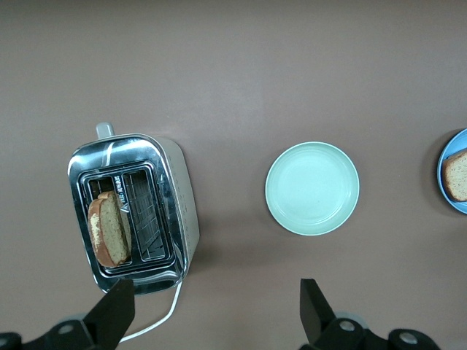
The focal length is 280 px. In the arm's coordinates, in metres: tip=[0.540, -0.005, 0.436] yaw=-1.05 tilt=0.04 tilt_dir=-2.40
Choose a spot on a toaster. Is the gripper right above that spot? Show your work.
Toaster: pixel (141, 167)
Where the gripper would land: (229, 181)
Error right in the image ≈ -0.125 m
Error up in the image ≈ 0.049 m
Image right, in the arm's axes = (cos(yaw), sin(yaw)) = (cos(-1.05), sin(-1.05)) = (0.498, -0.867)
Image up, in the arm's axes = (-sin(yaw), cos(yaw)) = (0.867, 0.498)
Move = error right × image right + error up × image up = -0.125 × (0.498, -0.867) + 0.049 × (0.867, 0.498) = (-0.020, 0.133) m
New position = tip + move = (0.540, -0.005) + (-0.020, 0.133) = (0.520, 0.128) m
Distance to move = √((-0.020)² + 0.133²) = 0.134 m
Lined up (within 0.02 m)? 0.134 ≥ 0.02, so no
